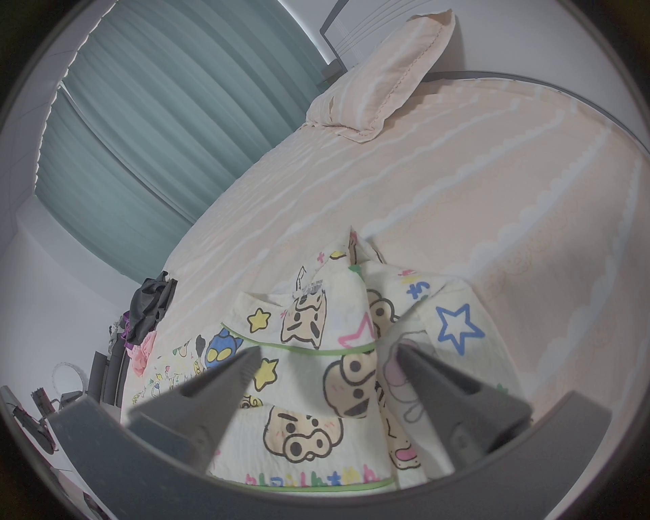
### What's the camera's distance to the surface at column 413, row 212? Reply in plain English.
It's roughly 14.3 cm from the lens.

### What is the depth value of the surface at column 264, row 168? Reply in plain English.
Its depth is about 65.6 cm.

### What's the distance to the surface at column 260, row 193 from the camera position? Reply in plain English.
The camera is 43.7 cm from the surface at column 260, row 193.

